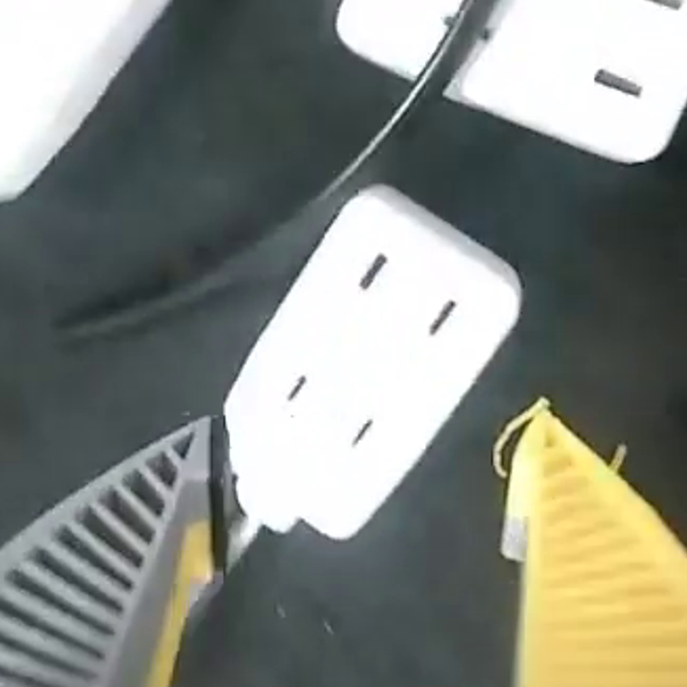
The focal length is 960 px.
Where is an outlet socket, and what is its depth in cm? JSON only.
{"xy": [380, 361], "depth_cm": 14.2}
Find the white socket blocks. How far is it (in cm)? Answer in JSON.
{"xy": [11, 13], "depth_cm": 14.6}
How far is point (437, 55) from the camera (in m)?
0.132
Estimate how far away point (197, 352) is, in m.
0.168
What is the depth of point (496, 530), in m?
0.163
